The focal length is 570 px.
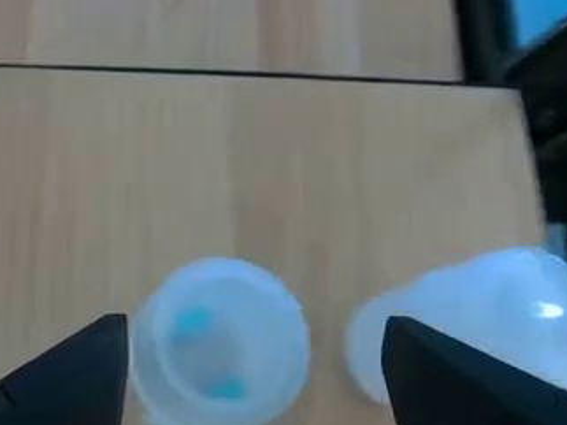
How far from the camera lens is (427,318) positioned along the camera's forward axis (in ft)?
0.426

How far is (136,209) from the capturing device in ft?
0.541

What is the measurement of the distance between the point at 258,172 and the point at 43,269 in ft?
0.234

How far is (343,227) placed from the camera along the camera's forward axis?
0.181 meters

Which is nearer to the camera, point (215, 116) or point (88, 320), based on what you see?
point (88, 320)

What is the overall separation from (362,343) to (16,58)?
17.2 centimetres

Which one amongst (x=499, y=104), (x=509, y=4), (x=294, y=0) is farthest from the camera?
(x=509, y=4)

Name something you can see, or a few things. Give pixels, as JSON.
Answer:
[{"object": "white-capped bottle", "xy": [220, 348]}]

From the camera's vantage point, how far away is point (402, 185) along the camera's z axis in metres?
0.191

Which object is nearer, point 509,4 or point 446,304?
point 446,304

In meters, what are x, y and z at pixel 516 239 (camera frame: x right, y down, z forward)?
(0.074, 0.009, 0.195)

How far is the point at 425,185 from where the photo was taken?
0.635 feet

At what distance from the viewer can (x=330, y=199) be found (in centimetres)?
18.3

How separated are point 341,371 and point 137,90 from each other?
0.106 meters

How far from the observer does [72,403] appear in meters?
0.069

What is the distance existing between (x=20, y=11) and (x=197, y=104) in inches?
4.10

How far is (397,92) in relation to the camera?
0.203 m

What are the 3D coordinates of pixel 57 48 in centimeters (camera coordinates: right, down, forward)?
(-9.2, -6.7, 22.5)
